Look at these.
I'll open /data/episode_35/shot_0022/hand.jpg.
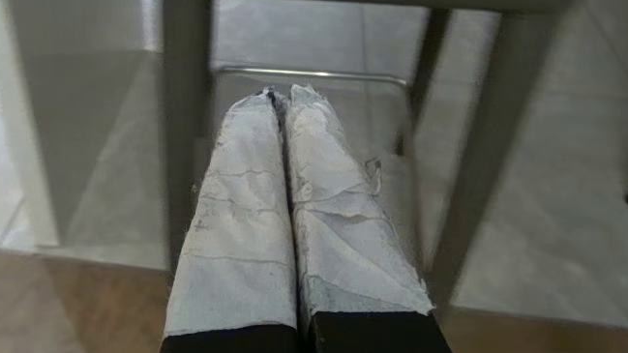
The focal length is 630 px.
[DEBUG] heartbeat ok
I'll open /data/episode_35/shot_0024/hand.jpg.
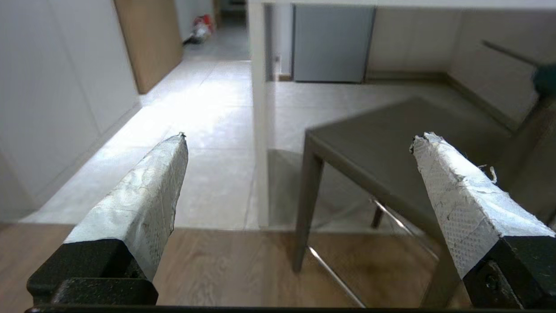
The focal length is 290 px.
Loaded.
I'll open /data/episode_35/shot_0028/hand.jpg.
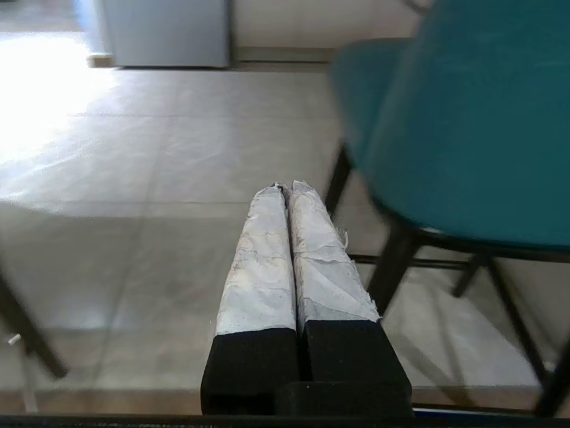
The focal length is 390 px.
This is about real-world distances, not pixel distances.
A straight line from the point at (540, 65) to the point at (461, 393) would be 75.4 cm long.
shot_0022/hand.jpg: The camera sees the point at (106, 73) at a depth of 108.5 cm.
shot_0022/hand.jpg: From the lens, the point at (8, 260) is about 91.5 cm away.
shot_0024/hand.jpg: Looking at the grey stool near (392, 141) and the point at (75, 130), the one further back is the point at (75, 130).
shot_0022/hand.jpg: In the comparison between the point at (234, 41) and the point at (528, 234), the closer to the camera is the point at (528, 234).
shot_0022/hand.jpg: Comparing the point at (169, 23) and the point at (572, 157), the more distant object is the point at (572, 157).
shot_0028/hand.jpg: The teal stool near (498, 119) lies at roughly 26.9 cm from the camera.
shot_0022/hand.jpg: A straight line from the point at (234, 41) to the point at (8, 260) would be 74.1 cm long.
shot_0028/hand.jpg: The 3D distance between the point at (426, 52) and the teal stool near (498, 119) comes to 6.6 cm.
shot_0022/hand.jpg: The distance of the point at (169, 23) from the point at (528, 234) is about 76.0 cm.
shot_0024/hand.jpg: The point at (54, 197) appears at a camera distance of 129.3 cm.
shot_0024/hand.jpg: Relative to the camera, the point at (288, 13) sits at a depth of 227.0 cm.
